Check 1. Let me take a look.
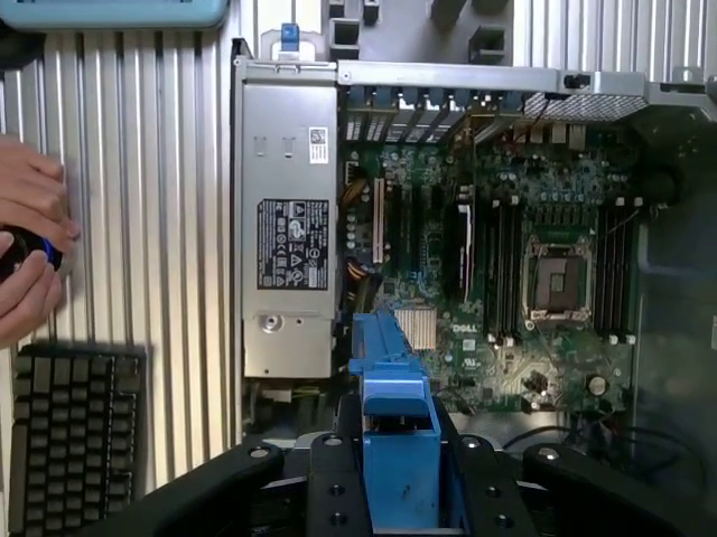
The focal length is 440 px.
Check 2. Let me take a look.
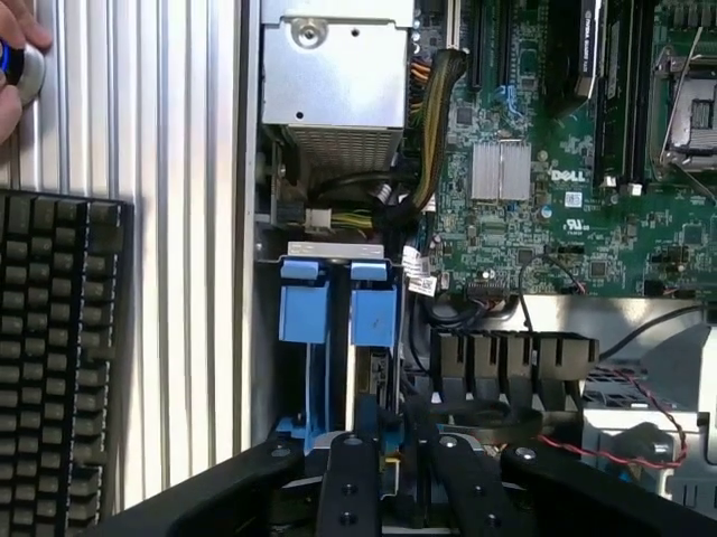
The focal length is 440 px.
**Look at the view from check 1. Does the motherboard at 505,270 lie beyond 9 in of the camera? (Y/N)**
Y

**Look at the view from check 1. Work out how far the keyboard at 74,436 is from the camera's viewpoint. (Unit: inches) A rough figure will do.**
About 18 in from the camera.

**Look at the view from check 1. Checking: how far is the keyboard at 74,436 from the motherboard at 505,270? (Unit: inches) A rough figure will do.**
I get 19 in.

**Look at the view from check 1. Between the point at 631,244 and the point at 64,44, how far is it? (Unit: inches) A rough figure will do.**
Just about 25 in.

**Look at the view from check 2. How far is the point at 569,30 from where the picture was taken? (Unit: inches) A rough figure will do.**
11 in, roughly.

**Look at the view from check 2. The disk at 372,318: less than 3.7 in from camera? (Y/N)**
N

